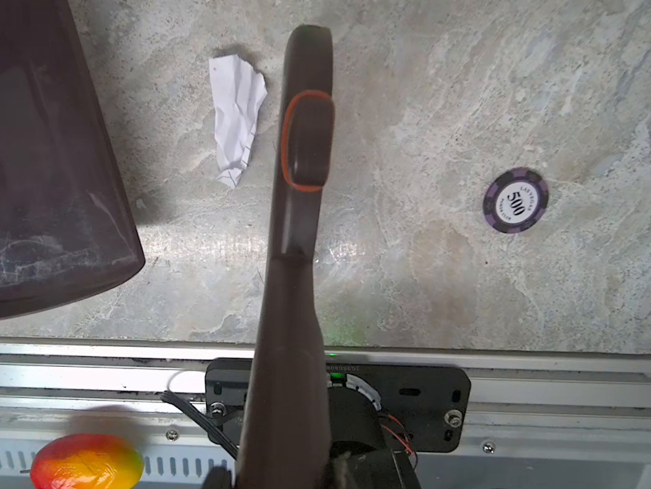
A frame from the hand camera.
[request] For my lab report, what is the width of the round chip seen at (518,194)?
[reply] 4.0 cm
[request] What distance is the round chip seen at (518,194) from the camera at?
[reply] 26.9 cm
